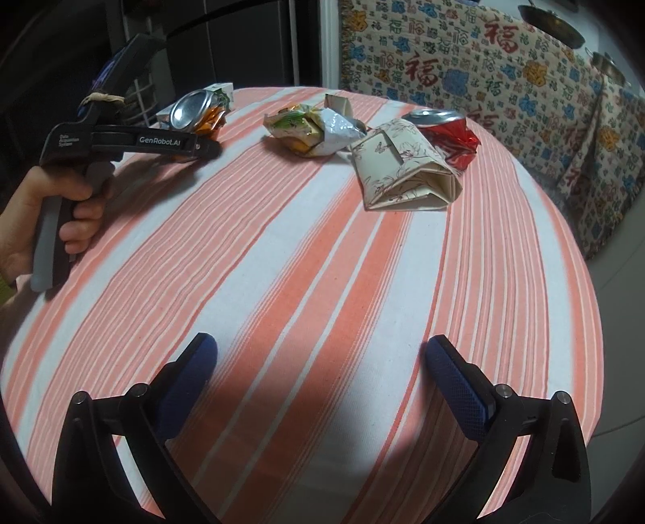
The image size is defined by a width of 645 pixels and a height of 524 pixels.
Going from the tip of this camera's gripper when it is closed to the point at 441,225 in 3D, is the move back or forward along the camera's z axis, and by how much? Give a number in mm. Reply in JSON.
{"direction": "forward", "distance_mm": 22}

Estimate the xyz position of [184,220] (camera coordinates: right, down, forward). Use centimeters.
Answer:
(-9.9, -3.3, 16.0)

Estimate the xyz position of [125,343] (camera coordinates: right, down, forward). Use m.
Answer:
(-0.111, 0.044, 0.103)

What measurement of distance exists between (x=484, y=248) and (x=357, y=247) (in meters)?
0.09

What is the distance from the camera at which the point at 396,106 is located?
0.30m

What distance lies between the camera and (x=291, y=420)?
8.7 centimetres

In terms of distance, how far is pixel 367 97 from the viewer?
320mm

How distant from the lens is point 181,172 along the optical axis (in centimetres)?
20.3

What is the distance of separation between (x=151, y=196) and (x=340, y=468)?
0.799ft

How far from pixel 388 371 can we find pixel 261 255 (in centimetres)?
9.1

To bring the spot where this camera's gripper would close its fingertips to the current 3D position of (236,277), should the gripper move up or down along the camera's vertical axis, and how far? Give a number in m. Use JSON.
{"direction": "up", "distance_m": 0.031}

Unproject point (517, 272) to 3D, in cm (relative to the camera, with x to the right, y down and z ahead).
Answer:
(12.6, 0.4, 12.3)

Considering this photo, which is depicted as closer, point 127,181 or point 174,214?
point 174,214

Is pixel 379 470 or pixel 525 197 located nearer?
pixel 379 470

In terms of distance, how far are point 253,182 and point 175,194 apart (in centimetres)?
7.3

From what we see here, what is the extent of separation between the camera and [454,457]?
70mm

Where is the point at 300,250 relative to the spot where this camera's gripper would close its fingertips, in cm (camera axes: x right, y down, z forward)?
(-1.3, -4.5, 1.0)

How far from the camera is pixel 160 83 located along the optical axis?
122.2 cm

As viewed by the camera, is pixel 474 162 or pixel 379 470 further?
pixel 474 162

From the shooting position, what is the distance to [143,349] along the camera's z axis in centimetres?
10.2

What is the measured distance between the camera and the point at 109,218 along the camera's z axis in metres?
0.17

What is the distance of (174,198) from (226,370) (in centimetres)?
15.3

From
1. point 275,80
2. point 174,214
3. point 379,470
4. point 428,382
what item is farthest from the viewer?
point 275,80

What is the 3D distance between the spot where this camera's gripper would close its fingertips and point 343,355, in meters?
0.03

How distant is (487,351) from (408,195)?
4.21 inches

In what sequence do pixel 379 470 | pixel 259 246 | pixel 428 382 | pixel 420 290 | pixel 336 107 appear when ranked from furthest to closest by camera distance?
1. pixel 336 107
2. pixel 259 246
3. pixel 420 290
4. pixel 428 382
5. pixel 379 470

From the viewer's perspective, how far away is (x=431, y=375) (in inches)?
3.76
